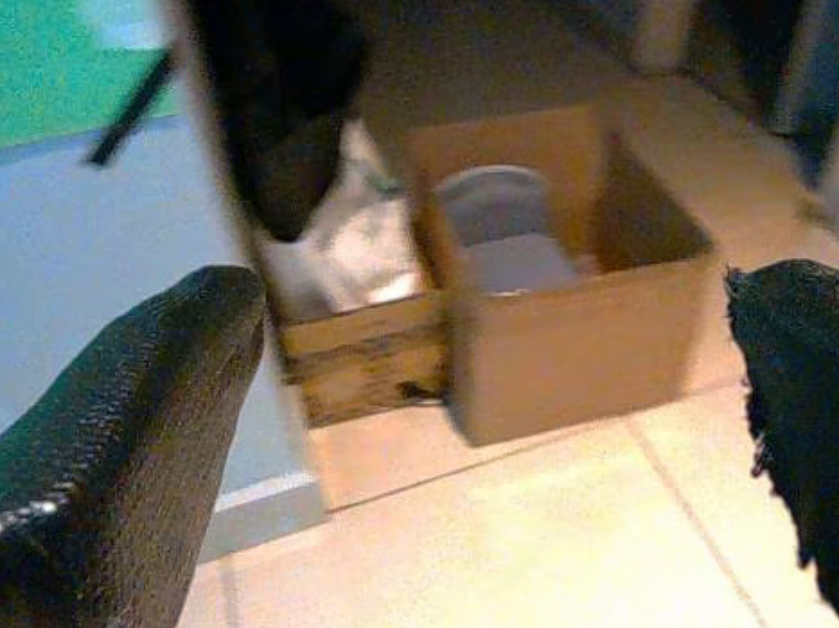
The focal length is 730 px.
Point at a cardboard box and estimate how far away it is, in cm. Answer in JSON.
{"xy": [547, 359], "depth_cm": 83.3}
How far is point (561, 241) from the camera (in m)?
1.095
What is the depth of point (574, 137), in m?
1.039
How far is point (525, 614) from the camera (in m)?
0.763
